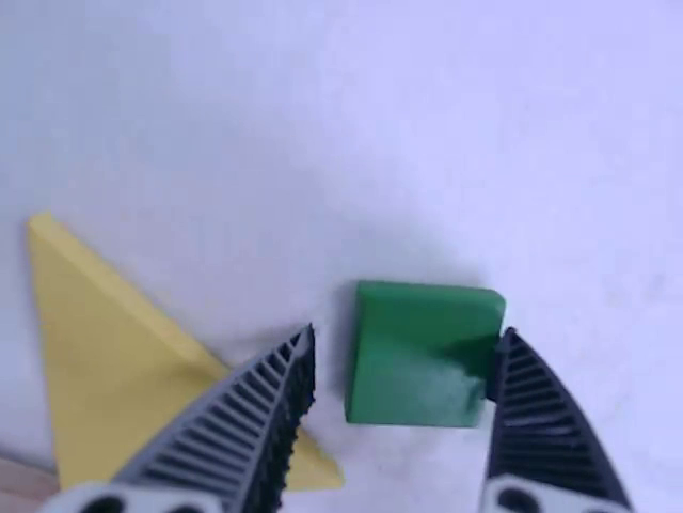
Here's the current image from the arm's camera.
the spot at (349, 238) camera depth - 12.0 cm
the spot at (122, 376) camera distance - 12.1 cm
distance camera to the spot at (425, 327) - 11.9 cm
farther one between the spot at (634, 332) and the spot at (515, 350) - the spot at (634, 332)
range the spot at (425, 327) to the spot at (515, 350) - 2.1 cm
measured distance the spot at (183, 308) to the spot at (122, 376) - 2.2 cm
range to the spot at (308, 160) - 11.4 cm
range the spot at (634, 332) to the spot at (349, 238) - 8.7 cm
